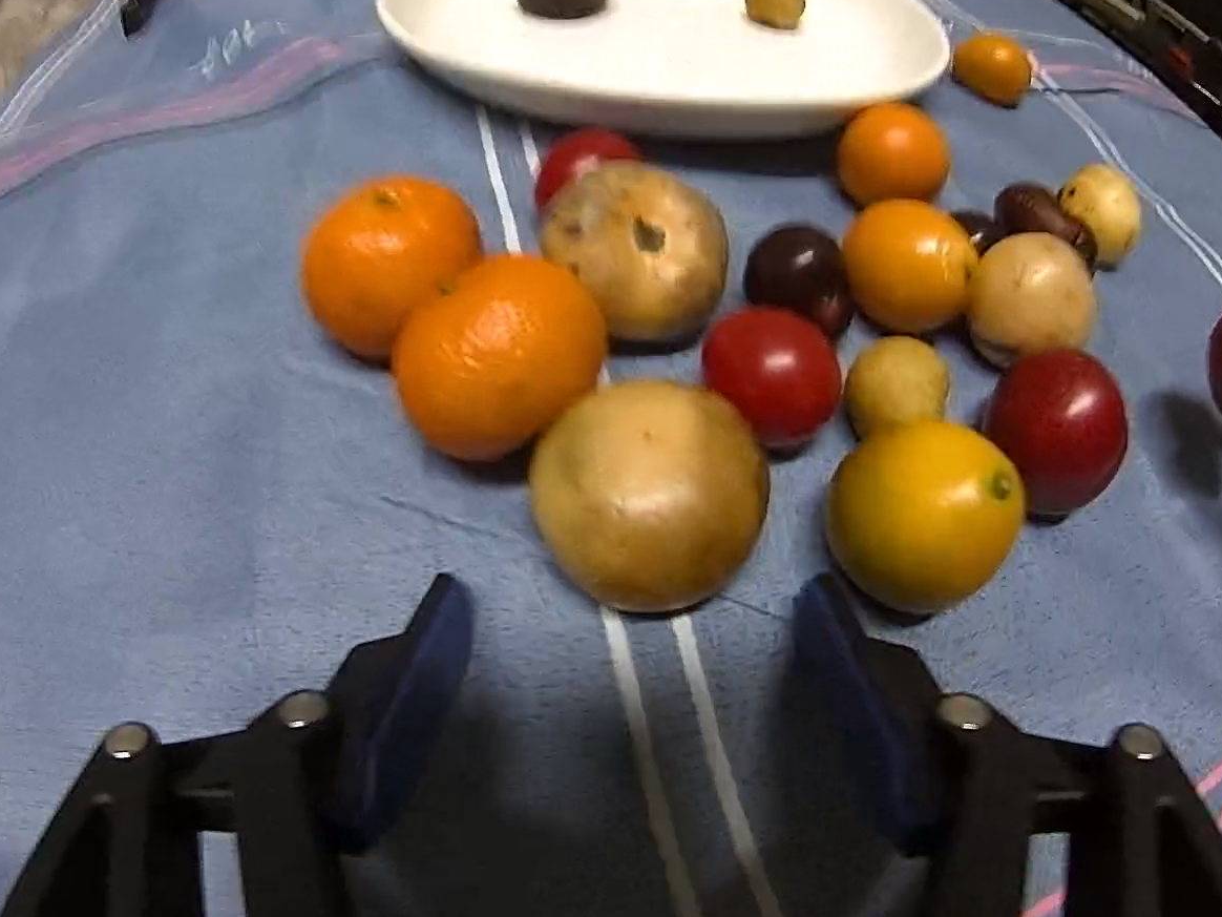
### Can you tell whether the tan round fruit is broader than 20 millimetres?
Yes

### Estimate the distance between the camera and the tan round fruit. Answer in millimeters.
Around 107 millimetres.

